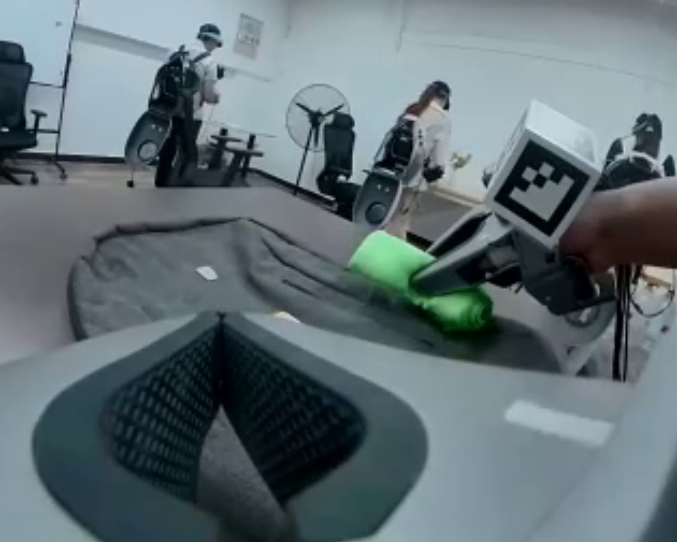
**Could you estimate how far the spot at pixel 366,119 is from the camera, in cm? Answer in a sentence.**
Measured from the camera, the spot at pixel 366,119 is 362.5 cm away.

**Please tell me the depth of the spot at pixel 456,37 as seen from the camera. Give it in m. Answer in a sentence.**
The camera is separated from the spot at pixel 456,37 by 2.963 m.

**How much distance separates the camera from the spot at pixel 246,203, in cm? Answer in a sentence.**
Seen from the camera, the spot at pixel 246,203 lies at a depth of 71.8 cm.

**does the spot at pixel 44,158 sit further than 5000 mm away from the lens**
No.

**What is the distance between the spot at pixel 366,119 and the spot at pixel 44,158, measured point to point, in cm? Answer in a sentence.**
A string stretched from the spot at pixel 366,119 to the spot at pixel 44,158 would measure 352.8 cm.

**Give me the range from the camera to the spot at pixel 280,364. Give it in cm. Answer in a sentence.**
The distance from the camera to the spot at pixel 280,364 is 8.6 cm.

